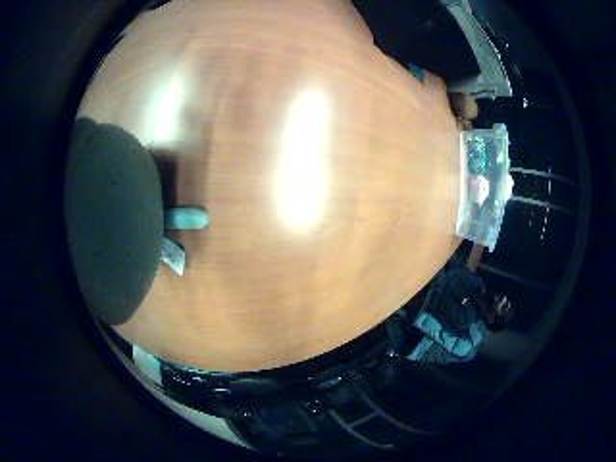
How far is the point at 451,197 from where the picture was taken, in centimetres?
Around 35.9 cm.
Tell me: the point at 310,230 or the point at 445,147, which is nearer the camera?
The point at 310,230 is closer.
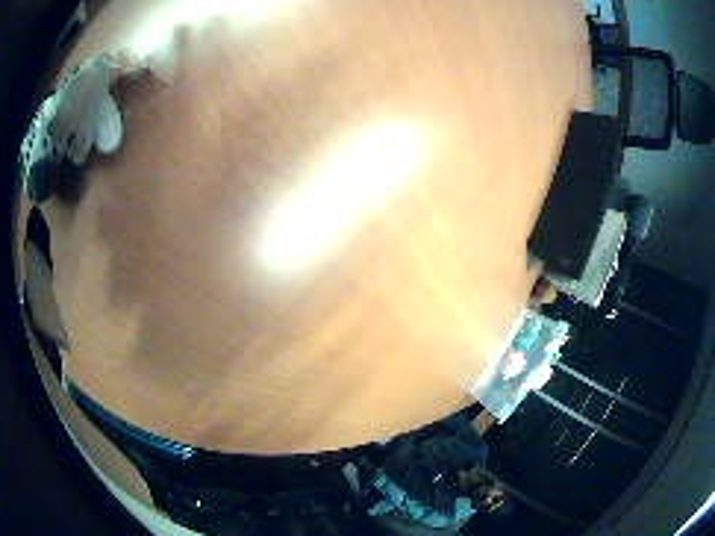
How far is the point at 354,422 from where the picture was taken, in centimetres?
Around 33.4 cm.
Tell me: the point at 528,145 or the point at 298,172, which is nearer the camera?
The point at 298,172 is closer.
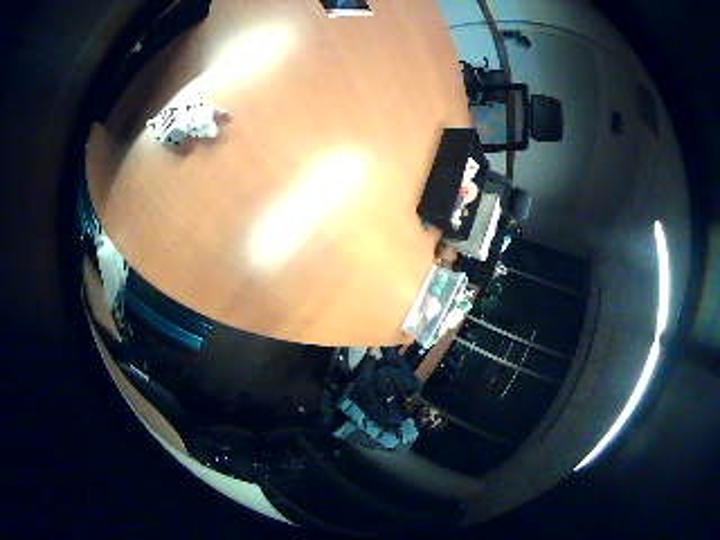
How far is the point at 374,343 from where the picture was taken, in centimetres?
Around 69.7 cm.
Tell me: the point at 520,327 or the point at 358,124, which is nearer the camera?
The point at 358,124 is closer.
